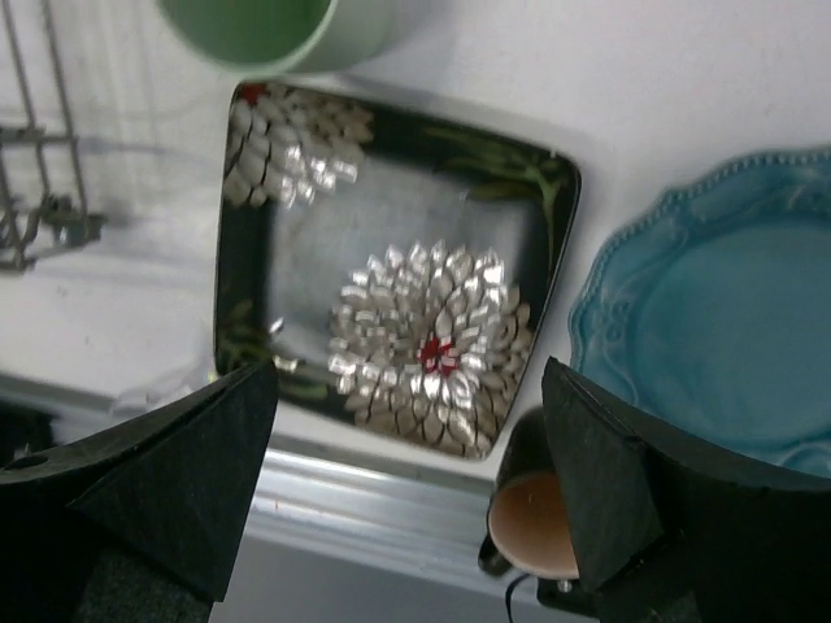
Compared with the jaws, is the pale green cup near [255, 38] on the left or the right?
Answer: Should be left.
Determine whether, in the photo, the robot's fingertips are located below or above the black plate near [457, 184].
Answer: In the photo, the robot's fingertips are below the black plate near [457, 184].
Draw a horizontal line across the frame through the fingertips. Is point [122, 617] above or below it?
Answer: In the frame, point [122, 617] is below the fingertips.
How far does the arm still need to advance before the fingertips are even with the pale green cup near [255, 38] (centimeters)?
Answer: Around 15 centimeters forward.
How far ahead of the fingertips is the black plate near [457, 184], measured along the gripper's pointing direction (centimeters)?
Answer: Around 15 centimeters forward.
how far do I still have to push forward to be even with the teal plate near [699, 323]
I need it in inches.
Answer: The teal plate near [699, 323]: 4 inches.
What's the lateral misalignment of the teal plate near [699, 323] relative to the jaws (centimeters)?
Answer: Close to 15 centimeters to the right.
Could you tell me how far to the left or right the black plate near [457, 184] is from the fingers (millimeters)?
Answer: Estimate: 21 millimeters to the right.
